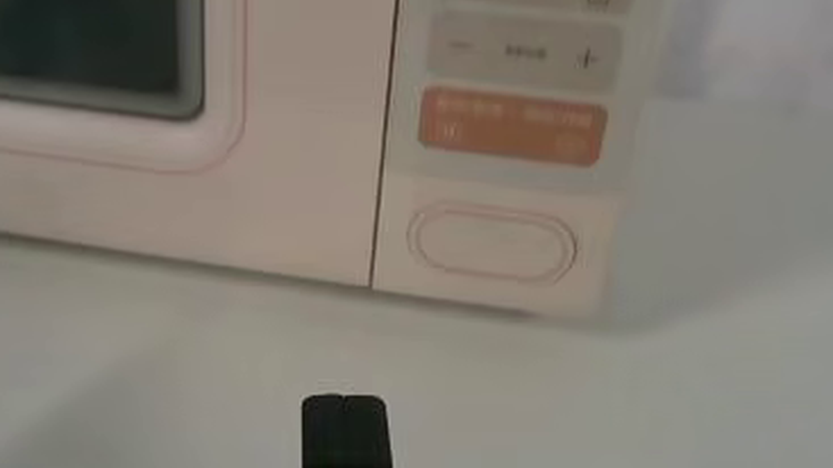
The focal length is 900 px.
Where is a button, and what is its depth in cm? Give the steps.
Position in the image: (489, 241)
Edges: (409, 231), (575, 255)
Span in the image = sqrt((575 - 409)**2 + (255 - 231)**2) = 168 px
Actual span ~ 5.7 cm
Distance from the camera = focal length * actual span / span in the image = 900 * 5.7 / 168 = 30.5 cm
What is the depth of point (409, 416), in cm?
29.5
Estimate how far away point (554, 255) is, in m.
0.31
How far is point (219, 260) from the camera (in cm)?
33.8
